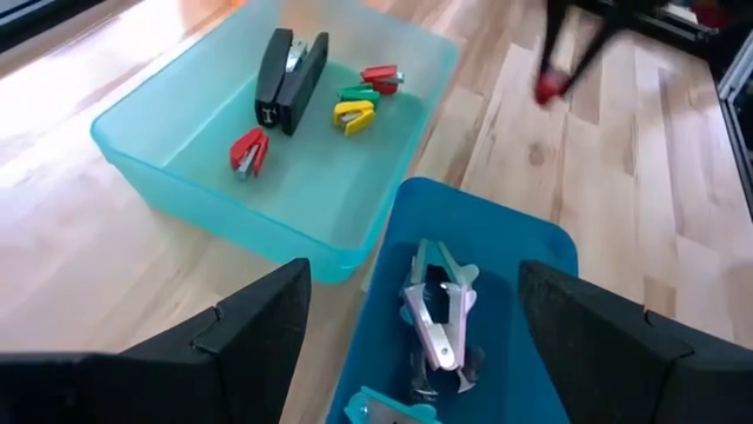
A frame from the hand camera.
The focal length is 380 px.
Measured sideways from the fingers, the position of the metal staple remover seen at 438,312 is 1.1 in right.
Counting only the direction the gripper points, the black stapler seen at 290,72 is ahead of the jaw tips by 11.0 in.
To be in line with the dark teal bin seen at 494,254, the fingertips should slide 3.1 in right.
